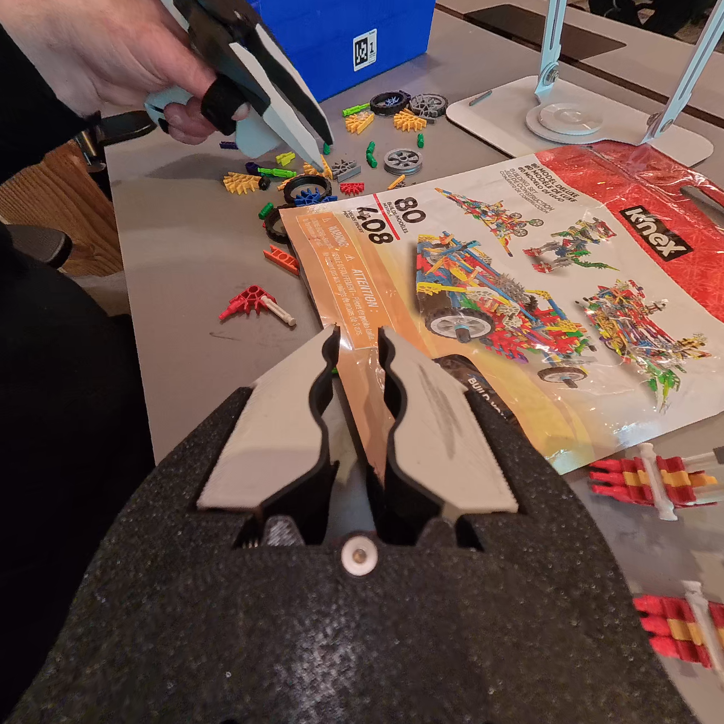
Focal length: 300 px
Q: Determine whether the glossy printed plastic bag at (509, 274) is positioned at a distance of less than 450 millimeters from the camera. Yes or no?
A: yes
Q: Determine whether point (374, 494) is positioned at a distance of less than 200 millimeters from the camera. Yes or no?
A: yes
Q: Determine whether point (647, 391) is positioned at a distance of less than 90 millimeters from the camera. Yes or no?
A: no
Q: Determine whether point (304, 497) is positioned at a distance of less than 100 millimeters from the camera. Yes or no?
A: yes
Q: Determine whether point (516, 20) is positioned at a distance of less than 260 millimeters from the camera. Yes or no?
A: no
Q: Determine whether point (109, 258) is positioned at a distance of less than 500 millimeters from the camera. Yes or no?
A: no
